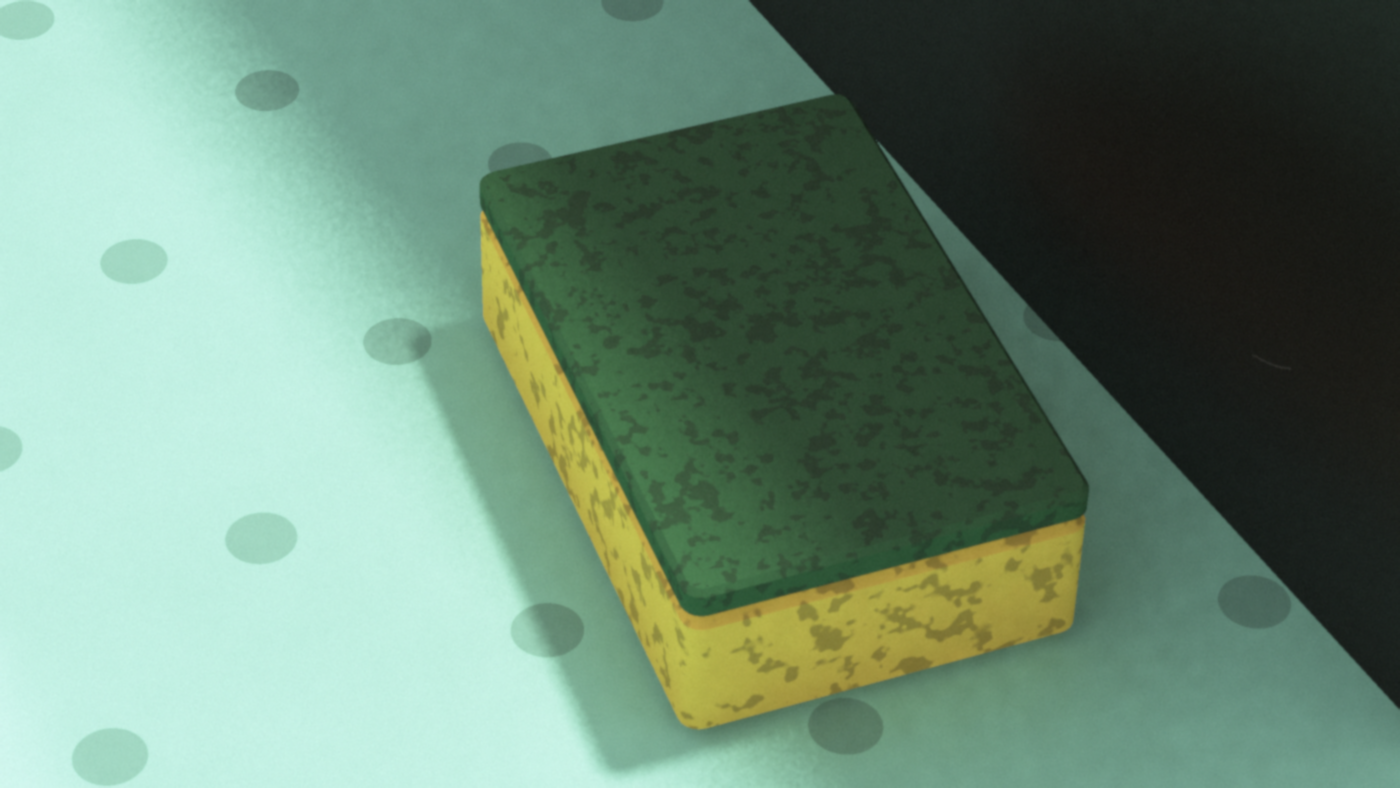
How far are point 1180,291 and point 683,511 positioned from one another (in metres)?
0.09

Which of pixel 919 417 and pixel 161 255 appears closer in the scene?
pixel 919 417

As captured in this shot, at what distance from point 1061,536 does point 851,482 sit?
0.110ft

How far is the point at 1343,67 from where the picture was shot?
566 mm

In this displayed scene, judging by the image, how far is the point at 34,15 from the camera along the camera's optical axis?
73.1cm

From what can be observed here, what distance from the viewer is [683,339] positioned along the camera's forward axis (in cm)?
62.4

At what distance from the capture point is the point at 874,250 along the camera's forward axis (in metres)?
0.64

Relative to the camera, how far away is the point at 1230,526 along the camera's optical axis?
0.64 m

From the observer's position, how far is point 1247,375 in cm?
62.1

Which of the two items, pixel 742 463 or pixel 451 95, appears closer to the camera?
pixel 742 463

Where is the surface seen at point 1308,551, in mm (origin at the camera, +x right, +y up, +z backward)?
(95, -25, -623)

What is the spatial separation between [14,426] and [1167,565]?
190 millimetres

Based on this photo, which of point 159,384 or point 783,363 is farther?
point 159,384

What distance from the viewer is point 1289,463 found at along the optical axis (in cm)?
61.8

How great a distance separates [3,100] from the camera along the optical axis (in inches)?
28.10

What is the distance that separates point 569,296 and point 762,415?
40 millimetres

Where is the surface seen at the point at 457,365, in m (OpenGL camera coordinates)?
(-0.041, 0.005, -0.666)

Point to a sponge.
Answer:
(778,409)
